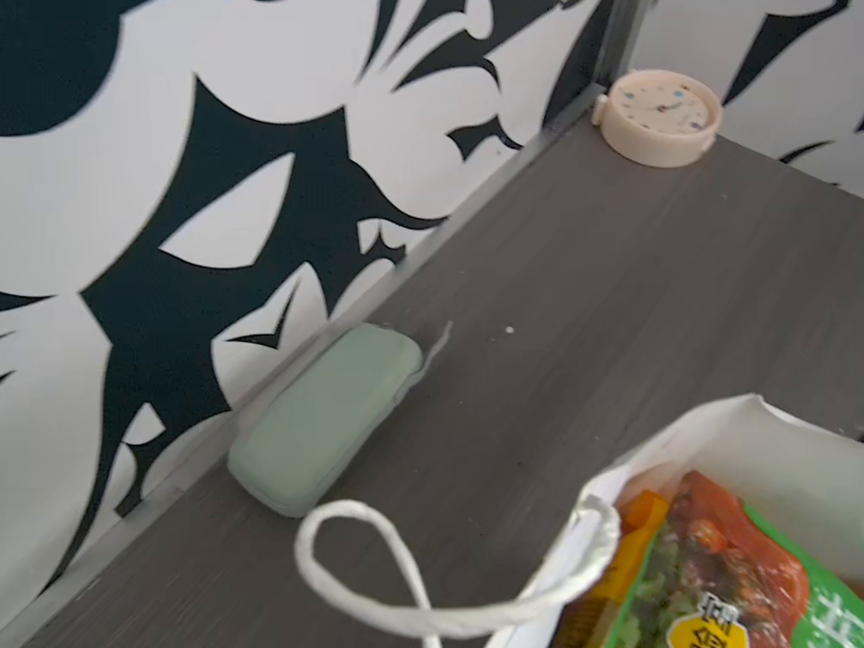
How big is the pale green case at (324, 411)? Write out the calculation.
Actual size: about 17.1 cm
Edges: (256, 497), (391, 330)
Size in the image = sqrt((391 - 256)^2 + (497 - 330)^2) = 215 px
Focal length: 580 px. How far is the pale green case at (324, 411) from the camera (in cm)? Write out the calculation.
Distance from the camera = focal length * actual size / size in the image = 580 * 17.1 / 215 = 46.1 cm
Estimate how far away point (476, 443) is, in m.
0.476
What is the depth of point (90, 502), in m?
0.432
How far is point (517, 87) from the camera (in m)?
0.630
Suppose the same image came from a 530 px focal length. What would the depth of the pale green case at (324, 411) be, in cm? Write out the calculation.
Distance from the camera = focal length * actual size / size in the image = 530 * 17.1 / 215 = 42.2 cm
